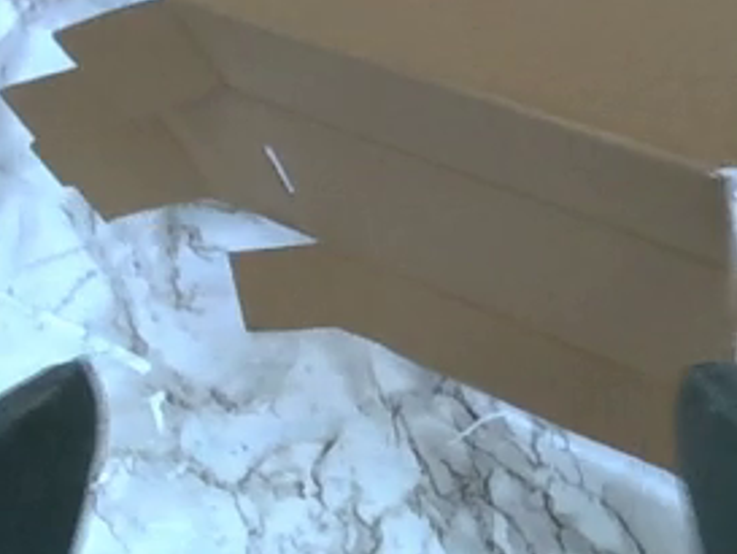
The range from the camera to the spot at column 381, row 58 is 0.27 metres.
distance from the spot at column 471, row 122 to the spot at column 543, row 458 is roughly 0.19 metres
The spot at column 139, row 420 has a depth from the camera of 0.45 metres.
